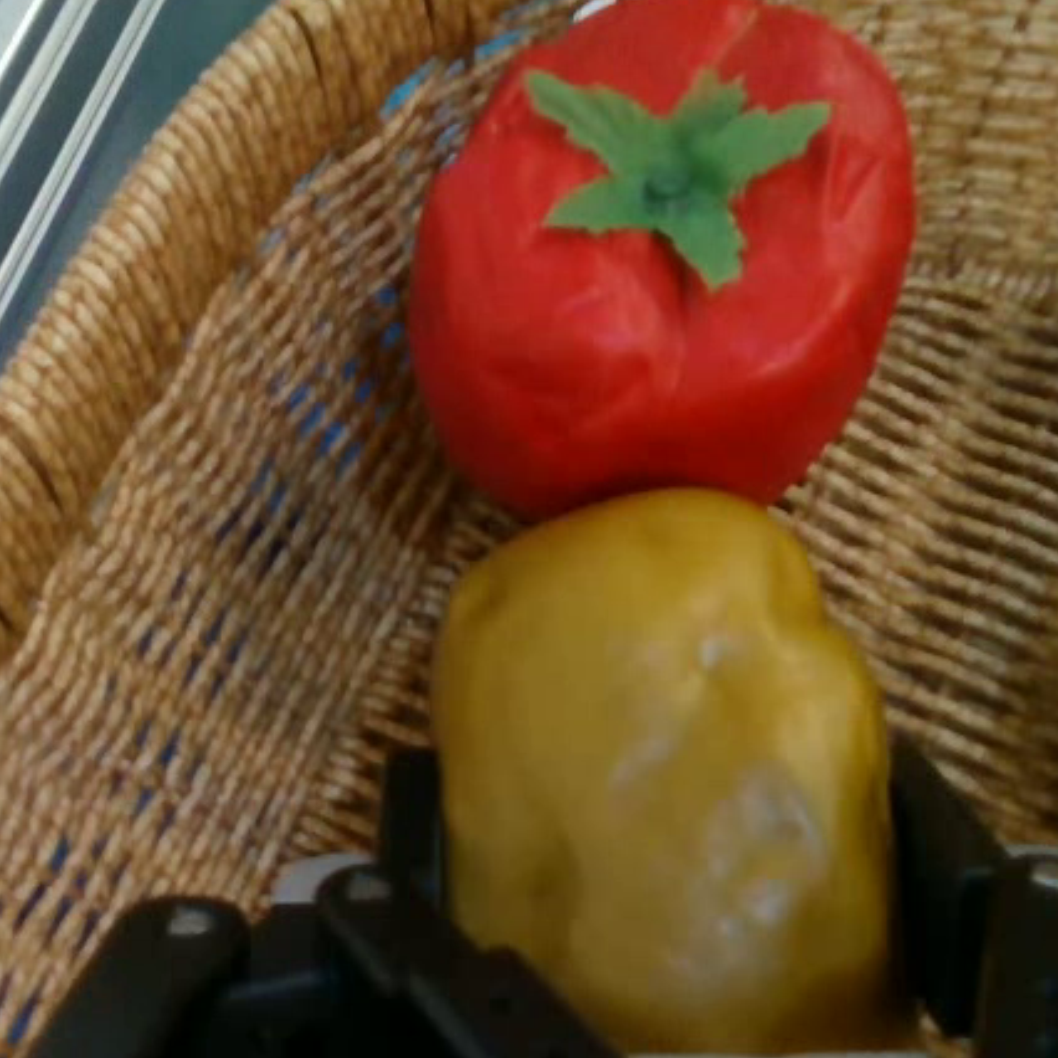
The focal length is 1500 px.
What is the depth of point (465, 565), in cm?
24.8
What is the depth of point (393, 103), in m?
0.225
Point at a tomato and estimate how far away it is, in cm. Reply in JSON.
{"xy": [594, 363], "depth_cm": 19.2}
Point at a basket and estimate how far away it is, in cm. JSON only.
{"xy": [125, 674], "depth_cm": 22.2}
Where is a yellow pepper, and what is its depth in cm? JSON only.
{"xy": [664, 758], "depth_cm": 15.2}
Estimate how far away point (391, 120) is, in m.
0.226
